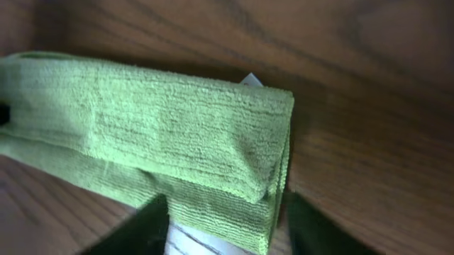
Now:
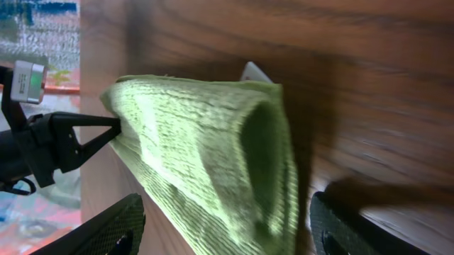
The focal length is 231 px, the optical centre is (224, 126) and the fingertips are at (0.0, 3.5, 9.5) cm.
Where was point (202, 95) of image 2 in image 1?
[243, 90]
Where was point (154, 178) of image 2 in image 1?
[112, 171]
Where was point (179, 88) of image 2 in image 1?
[206, 81]
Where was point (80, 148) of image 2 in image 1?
out of view
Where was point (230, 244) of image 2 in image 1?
[241, 207]
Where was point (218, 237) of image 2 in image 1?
[223, 206]
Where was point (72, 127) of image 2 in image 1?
out of view
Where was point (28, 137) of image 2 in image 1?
out of view
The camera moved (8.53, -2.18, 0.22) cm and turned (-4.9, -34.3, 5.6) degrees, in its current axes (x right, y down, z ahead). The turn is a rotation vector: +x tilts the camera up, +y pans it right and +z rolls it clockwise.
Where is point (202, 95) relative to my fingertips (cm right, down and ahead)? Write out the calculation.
Same point in image 1: (243, 90)
Lens distortion: small
Corrected for the turn = (243, 90) rotated by (4.9, 34.3, -5.6) degrees = (407, 45)
Parallax in x = 407 − 202 = 205 px
Pixels from centre = 407 − 224 = 183 px
Depth = (focal length × move right − pixels from centre × move ahead) ÷ parallax = (231 × 8.53 − 183 × 0.22) ÷ 205 = (1970.43 − 40.26) ÷ 205 = 1930.17 ÷ 205 = 9.4 cm
Right of the camera = (x − centre x) × depth ÷ focal length = (202 − 224) × 9.4 ÷ 231 = -0.9 cm
Down from the camera = (y − centre y) × depth ÷ focal length = (95 − 126) × 9.4 ÷ 231 = -1.3 cm
Offset = (right, down, depth) − fingertips = (-0.9, -1.3, 9.4) − (0.0, 3.5, 9.5) = (-0.9, -4.8, -0.1) cm
If I closed now, would that point be between the fingertips? no
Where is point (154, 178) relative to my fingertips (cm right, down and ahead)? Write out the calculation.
Same point in image 1: (112, 171)
Lens distortion: small
Corrected for the turn = (112, 171) rotated by (4.9, 34.3, -5.6) degrees = (262, 150)
Parallax in x = 262 − 154 = 108 px
Pixels from centre = 262 − 224 = 38 px
Depth = (focal length × move right − pixels from centre × move ahead) ÷ parallax = (231 × 8.53 − 38 × 0.22) ÷ 108 = (1970.43 − 8.36) ÷ 108 = 1962.07 ÷ 108 = 18.2 cm
Right of the camera = (x − centre x) × depth ÷ focal length = (154 − 224) × 18.2 ÷ 231 = -5.5 cm
Down from the camera = (y − centre y) × depth ÷ focal length = (178 − 126) × 18.2 ÷ 231 = 4.1 cm
Offset = (right, down, depth) − fingertips = (-5.5, 4.1, 18.2) − (0.0, 3.5, 9.5) = (-5.5, 0.6, 8.7) cm
If I closed now, would that point be between the fingertips? no
